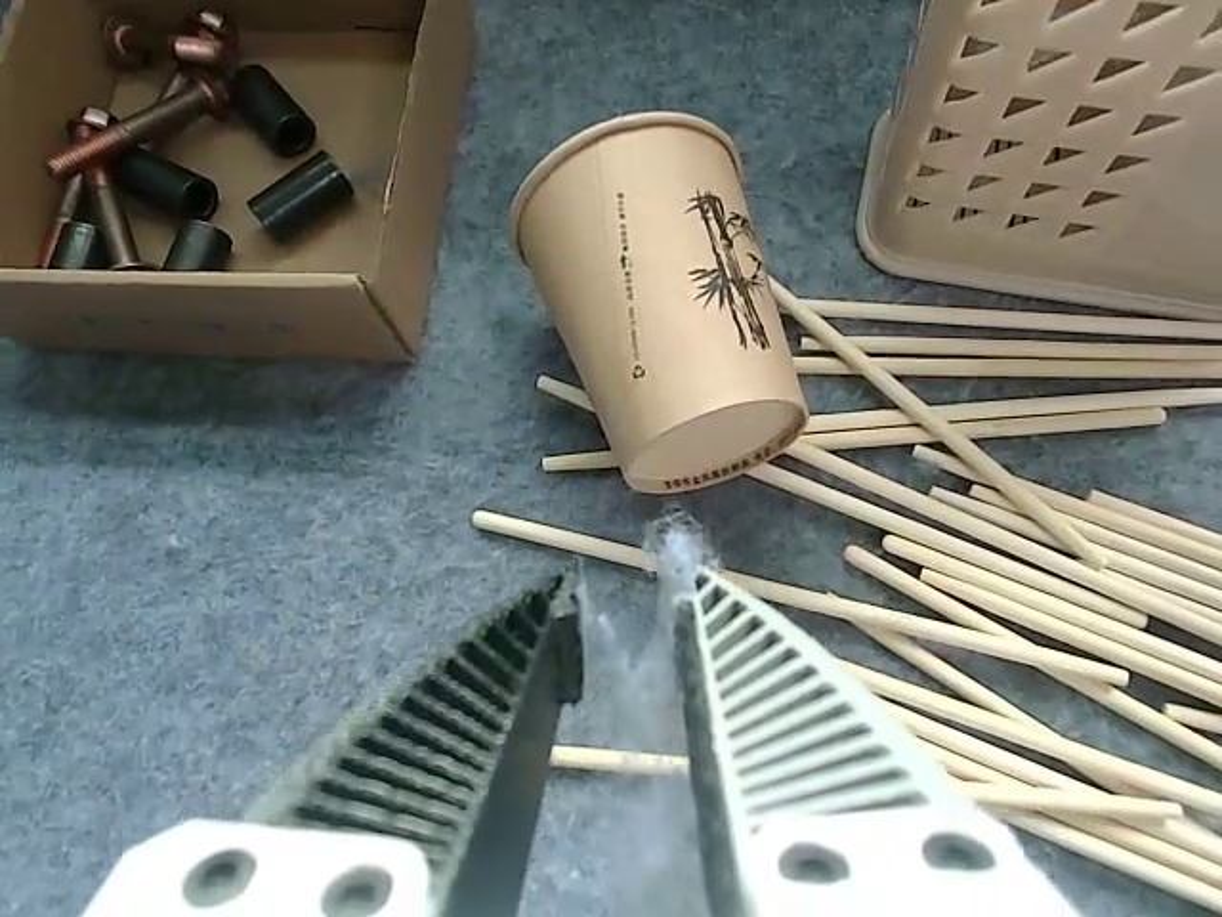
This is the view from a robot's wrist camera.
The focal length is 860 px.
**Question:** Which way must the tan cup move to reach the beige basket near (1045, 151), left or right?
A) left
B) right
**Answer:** B) right

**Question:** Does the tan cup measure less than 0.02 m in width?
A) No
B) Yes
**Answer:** A) No

